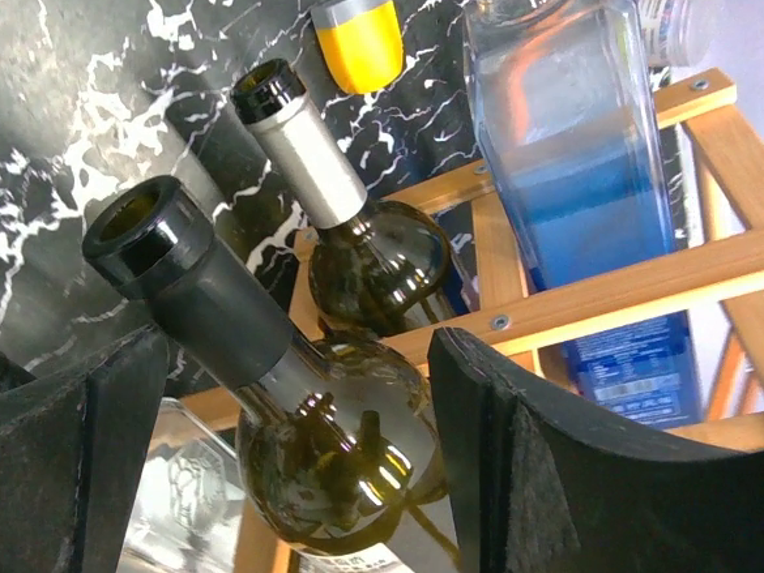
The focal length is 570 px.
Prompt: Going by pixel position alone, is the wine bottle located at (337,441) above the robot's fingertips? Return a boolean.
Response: False

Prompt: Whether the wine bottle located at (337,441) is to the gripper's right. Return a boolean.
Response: True

